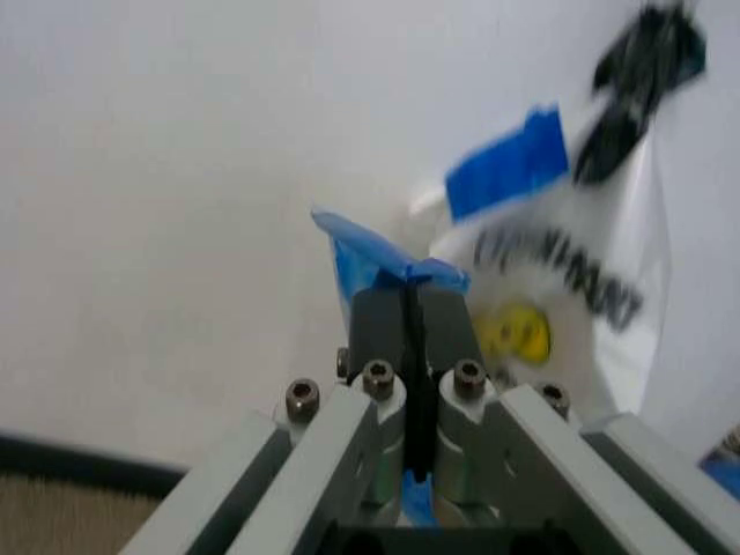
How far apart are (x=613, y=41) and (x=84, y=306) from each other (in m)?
0.515

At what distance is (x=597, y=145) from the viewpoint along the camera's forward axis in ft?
1.071

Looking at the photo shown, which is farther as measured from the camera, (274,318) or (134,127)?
(274,318)

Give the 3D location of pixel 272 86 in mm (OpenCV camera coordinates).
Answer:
(-76, -117, 297)

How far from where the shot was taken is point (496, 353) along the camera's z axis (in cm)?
42.8

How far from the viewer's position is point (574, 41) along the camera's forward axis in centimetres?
30.7

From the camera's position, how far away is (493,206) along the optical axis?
316mm

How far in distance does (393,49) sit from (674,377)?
20.44 inches

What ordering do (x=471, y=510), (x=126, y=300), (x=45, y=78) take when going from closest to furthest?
(x=471, y=510) → (x=45, y=78) → (x=126, y=300)

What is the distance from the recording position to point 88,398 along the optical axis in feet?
1.365

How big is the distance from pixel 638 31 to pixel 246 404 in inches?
18.53

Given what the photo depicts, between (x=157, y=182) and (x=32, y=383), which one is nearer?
(x=157, y=182)

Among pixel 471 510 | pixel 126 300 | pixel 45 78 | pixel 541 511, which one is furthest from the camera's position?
pixel 126 300

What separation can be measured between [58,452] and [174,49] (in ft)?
1.302

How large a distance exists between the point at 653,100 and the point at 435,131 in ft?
0.586

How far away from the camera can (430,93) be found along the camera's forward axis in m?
0.313

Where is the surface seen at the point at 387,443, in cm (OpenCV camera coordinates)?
(0.5, 2.8, 8.8)

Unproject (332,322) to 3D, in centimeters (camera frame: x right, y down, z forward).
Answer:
(-3.8, 3.2, 40.8)

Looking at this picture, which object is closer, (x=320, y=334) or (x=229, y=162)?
(x=229, y=162)

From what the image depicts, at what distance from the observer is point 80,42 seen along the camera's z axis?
27.0 centimetres

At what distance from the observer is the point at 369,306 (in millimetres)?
116

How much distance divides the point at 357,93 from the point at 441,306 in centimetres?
23.0

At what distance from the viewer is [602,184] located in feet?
1.161
